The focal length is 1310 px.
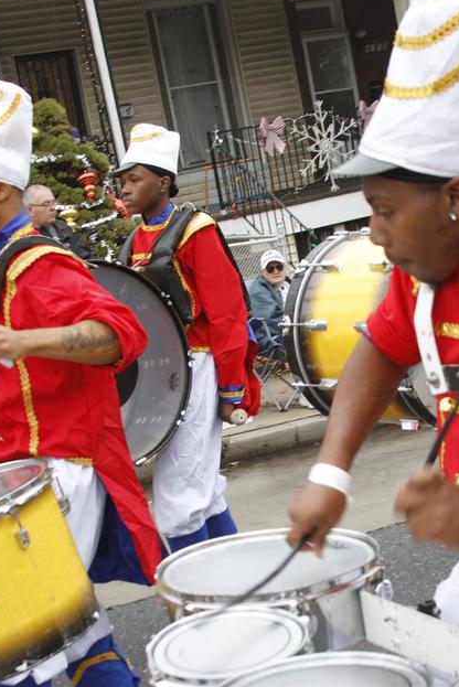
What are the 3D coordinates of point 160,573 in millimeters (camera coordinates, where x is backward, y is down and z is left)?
(-2910, 516, 155)

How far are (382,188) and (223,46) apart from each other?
57.5 ft

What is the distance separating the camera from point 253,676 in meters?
2.26

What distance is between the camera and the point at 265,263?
1150cm

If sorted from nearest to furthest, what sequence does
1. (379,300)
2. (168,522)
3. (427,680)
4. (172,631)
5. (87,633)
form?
(427,680) → (172,631) → (87,633) → (168,522) → (379,300)

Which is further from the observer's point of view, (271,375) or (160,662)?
(271,375)

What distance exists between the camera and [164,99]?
18721mm

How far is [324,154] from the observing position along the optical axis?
1796 cm

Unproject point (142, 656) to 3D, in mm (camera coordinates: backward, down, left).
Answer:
(-5560, 1343, 372)

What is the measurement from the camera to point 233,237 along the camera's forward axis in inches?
554

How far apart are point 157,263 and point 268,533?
2680 millimetres

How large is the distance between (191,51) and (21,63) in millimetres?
2787

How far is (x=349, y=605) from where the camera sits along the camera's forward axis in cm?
256

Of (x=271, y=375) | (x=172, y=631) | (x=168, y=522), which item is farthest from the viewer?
(x=271, y=375)

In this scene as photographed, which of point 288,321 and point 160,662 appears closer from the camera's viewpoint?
point 160,662

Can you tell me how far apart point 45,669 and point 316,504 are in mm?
1475

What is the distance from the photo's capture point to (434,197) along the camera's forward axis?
225 cm

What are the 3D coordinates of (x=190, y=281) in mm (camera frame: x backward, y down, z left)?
(-5700, -267, 169)

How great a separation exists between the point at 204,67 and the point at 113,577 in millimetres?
15792

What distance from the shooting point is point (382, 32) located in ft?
69.8

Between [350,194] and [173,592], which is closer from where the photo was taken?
[173,592]

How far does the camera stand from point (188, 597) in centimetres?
269

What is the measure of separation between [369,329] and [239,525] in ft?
16.3
